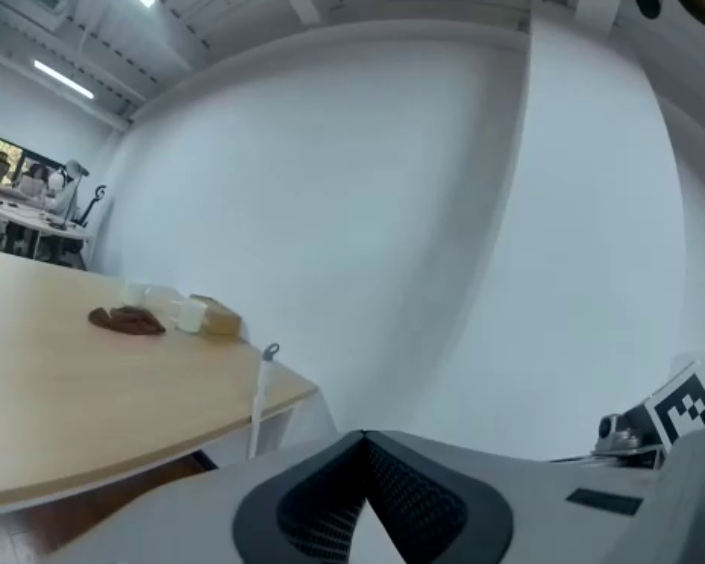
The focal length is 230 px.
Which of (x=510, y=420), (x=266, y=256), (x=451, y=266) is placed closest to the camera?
(x=510, y=420)

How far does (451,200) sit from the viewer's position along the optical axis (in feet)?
2.298

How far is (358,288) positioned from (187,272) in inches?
37.97

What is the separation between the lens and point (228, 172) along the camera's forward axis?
1.145 metres

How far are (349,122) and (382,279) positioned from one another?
73.5cm

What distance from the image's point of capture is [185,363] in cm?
50.2

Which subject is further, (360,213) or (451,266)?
(360,213)

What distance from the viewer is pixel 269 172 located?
3.342 feet

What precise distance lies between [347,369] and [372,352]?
3.93 inches

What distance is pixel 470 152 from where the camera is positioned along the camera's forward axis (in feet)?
2.339

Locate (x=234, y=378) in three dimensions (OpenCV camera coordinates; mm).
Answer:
(-321, 249, 544)

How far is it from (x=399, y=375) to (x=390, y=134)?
892 mm

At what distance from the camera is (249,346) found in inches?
32.10

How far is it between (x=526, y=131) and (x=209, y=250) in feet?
4.239

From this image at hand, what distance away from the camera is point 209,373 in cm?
51.0

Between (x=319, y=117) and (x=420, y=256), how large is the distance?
85.7 centimetres

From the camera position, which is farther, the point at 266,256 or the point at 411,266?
the point at 266,256

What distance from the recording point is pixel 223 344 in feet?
2.383

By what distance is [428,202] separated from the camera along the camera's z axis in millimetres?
725

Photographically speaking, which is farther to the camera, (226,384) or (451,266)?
(451,266)

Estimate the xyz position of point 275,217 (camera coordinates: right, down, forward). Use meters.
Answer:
(-0.322, -0.273, 0.937)

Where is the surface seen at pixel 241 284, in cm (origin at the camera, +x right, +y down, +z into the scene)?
(-46.7, 0.2, 92.7)

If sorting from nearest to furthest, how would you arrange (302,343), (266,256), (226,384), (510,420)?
(510,420) → (226,384) → (302,343) → (266,256)
